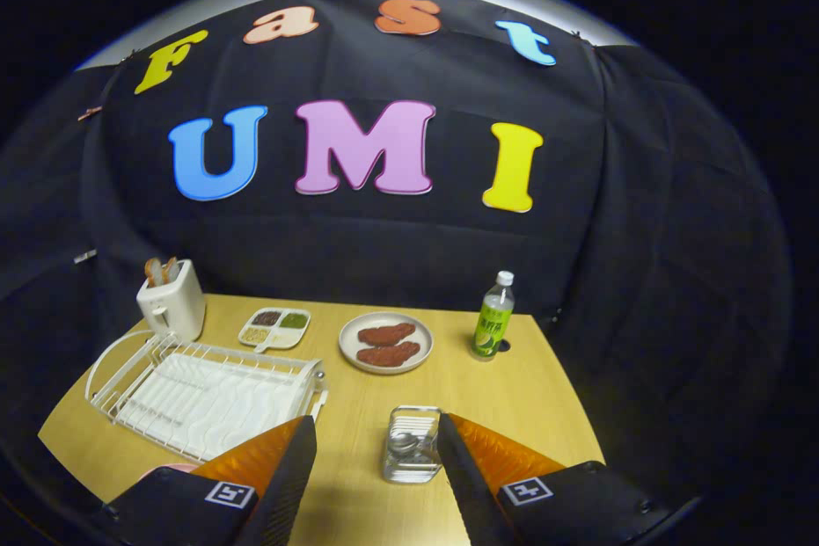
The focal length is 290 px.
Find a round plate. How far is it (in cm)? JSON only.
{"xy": [348, 343], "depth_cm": 60.9}
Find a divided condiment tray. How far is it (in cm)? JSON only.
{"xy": [274, 328], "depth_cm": 63.7}
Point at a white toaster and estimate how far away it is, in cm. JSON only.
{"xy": [172, 302], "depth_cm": 49.8}
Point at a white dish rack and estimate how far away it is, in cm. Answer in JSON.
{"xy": [206, 391], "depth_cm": 43.9}
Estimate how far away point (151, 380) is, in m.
0.44
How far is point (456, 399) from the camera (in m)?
0.48
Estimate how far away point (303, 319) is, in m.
0.67
